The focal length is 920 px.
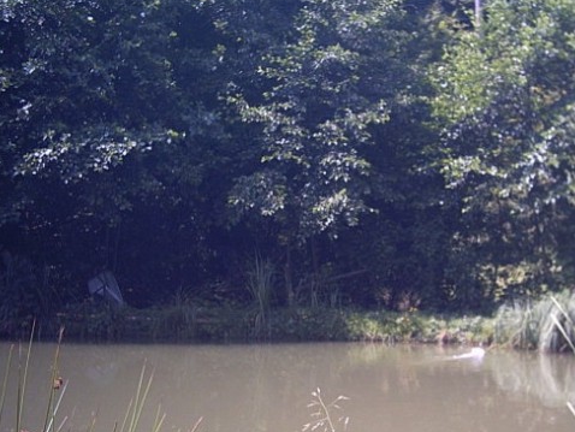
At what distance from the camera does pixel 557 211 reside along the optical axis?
13.6 metres

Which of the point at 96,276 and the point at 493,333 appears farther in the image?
the point at 96,276

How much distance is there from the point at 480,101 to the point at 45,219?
6.77m

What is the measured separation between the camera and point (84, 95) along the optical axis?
1250 cm

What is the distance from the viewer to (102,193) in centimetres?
1266

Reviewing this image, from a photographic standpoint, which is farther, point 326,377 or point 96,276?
point 96,276

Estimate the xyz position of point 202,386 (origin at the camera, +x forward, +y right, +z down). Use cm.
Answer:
(900, -83, 168)

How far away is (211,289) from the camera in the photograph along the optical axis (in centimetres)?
1489

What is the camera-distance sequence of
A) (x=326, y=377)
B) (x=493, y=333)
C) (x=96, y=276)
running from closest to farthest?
(x=326, y=377)
(x=493, y=333)
(x=96, y=276)

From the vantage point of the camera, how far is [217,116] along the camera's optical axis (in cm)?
1343

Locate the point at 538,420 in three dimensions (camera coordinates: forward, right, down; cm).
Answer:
(766, 210, 171)

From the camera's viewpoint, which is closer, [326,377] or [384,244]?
[326,377]

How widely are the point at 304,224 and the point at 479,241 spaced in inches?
115

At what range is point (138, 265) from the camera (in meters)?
14.9

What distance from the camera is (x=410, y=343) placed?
12.3 metres

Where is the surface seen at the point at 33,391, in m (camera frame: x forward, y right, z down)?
(8.49, -2.36, 1.63)

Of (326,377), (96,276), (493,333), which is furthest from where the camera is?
(96,276)

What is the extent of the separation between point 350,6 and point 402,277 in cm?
434

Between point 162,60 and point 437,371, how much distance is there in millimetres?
6057

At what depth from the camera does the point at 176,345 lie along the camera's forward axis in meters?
12.0

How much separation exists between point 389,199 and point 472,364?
3.79m

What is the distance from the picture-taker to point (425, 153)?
14.2 meters

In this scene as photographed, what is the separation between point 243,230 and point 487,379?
20.1ft
